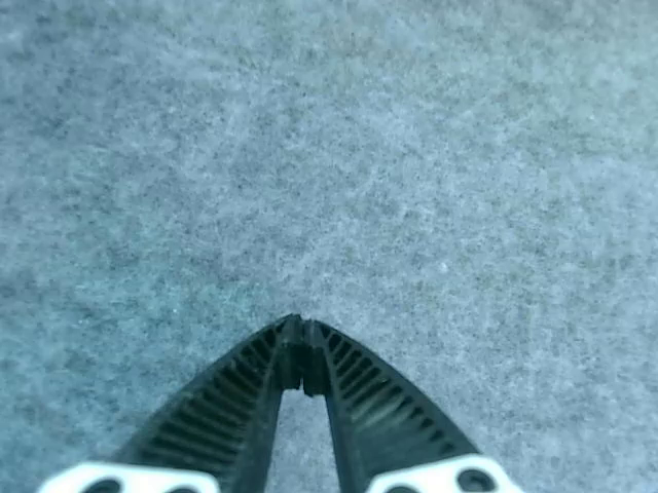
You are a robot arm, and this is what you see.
| farther target (the point at [407, 408], the point at [180, 127]) | the point at [180, 127] |
| depth of the point at [609, 254] | 16 cm |
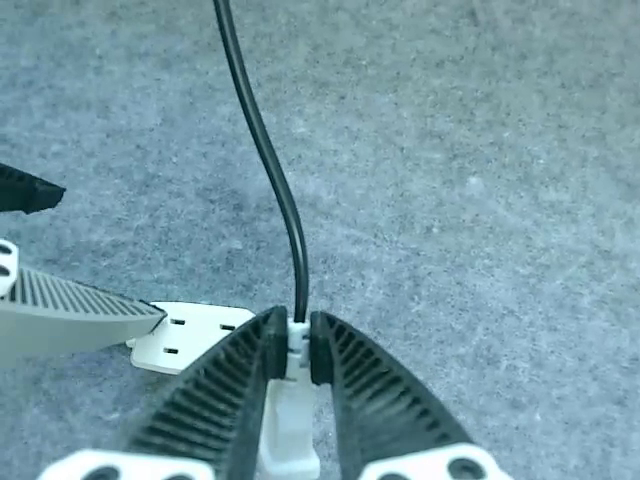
| farther target (the point at [204, 388], the point at [533, 419]) | the point at [533, 419] |
| depth of the point at [477, 280] | 20 cm |
